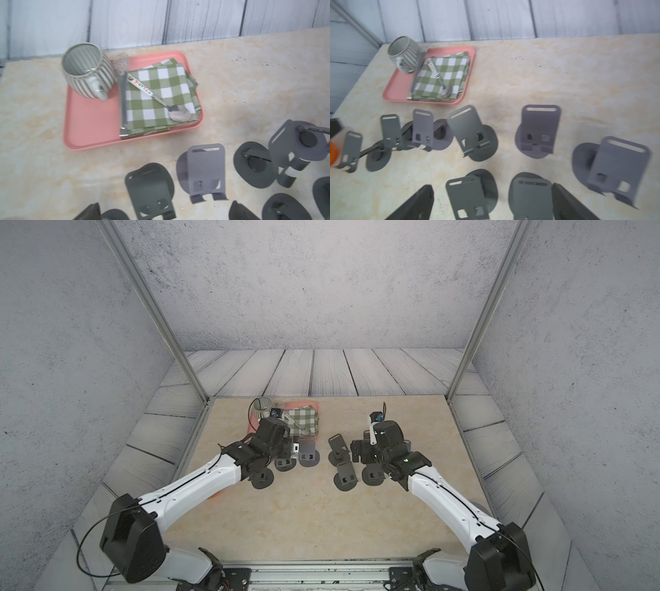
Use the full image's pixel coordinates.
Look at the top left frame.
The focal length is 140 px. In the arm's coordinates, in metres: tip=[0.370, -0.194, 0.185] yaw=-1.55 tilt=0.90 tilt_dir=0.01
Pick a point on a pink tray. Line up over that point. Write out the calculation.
Pink tray: pixel (87, 126)
Where the gripper would land: (160, 201)
Gap right in the picture ~ -0.161 m
Gap up in the picture ~ 0.138 m
Picture right, in the arm's axes = (cos(yaw), sin(yaw)) = (cos(-1.55), sin(-1.55)) = (0.021, -1.000)
Picture up, in the arm's axes = (-sin(yaw), cos(yaw)) = (1.000, 0.021)
Move = gap right * picture right + gap up * picture up = -0.161 * (0.021, -1.000) + 0.138 * (1.000, 0.021) = (0.135, 0.164) m
New position = tip + move = (0.370, -0.194) + (0.135, 0.164) = (0.505, -0.030) m
Distance to move = sqrt(0.135**2 + 0.164**2) = 0.212 m
Lined up to begin with (within 0.02 m)? 0.212 >= 0.02, so no
